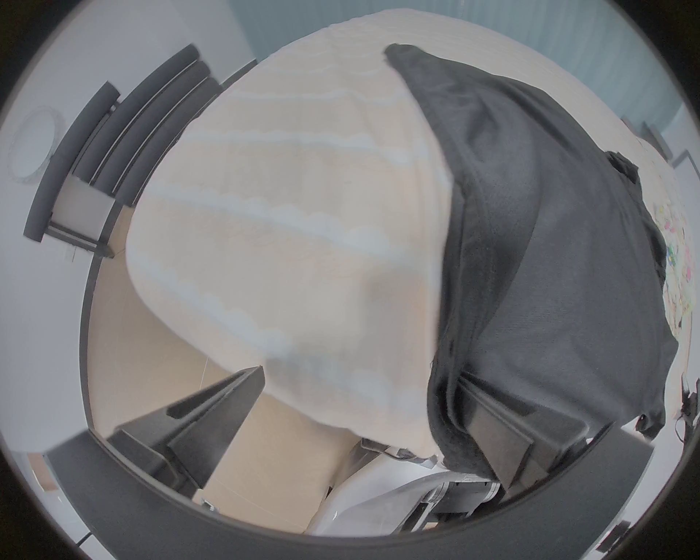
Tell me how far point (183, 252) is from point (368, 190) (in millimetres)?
153

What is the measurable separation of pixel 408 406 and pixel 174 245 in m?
0.214

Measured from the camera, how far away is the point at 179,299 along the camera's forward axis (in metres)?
0.121

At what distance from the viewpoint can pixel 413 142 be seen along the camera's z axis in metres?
0.124

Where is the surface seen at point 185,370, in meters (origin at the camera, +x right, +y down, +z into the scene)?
(-0.631, 0.351, 0.550)

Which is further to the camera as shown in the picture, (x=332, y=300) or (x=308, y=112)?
(x=308, y=112)

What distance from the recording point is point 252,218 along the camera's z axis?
0.404 ft

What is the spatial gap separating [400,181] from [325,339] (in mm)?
112

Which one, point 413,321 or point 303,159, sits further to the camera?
point 303,159

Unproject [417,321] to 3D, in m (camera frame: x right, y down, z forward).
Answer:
(0.038, 0.022, 0.099)

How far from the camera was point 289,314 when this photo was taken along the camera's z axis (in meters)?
0.107

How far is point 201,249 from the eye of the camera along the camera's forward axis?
0.124m

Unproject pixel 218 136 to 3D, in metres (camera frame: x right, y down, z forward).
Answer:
(-0.141, -0.157, 0.150)

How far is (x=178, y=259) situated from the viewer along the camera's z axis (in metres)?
0.125

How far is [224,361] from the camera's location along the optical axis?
11.7cm

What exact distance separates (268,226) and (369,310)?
0.086 metres

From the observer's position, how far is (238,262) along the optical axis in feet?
0.385

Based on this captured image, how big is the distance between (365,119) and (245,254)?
149 mm

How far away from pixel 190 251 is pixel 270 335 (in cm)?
10.0

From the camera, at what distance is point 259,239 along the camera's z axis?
0.390ft

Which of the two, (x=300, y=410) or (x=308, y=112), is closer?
(x=300, y=410)
